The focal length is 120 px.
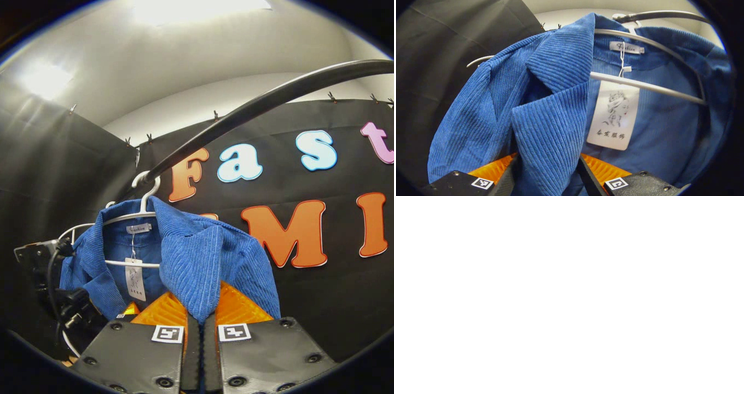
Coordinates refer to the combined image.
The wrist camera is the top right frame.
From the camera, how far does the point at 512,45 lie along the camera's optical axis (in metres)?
0.14

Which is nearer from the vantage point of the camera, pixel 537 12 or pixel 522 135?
pixel 522 135

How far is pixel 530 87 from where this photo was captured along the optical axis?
0.11 meters

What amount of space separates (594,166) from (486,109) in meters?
0.13

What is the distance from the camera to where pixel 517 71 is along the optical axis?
131 millimetres

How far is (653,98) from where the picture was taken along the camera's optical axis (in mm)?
127

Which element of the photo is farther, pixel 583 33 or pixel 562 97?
pixel 583 33

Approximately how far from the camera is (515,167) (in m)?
0.09

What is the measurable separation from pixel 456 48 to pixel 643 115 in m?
0.73

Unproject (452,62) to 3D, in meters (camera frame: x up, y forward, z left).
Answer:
(0.197, 0.347, 0.548)

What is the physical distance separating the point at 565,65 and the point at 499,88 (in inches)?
3.32

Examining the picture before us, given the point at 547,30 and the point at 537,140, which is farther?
the point at 547,30

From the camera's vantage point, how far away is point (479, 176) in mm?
56

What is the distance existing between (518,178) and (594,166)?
8.0cm

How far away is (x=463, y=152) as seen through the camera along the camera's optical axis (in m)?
0.09

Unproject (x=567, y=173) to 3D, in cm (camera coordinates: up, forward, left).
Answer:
(-7.8, 9.0, -0.1)

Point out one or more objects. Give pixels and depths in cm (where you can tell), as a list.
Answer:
- white hanger (650, 87)
- blue corduroy jacket (547, 125): 8.6 cm

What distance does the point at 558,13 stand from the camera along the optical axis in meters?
1.78
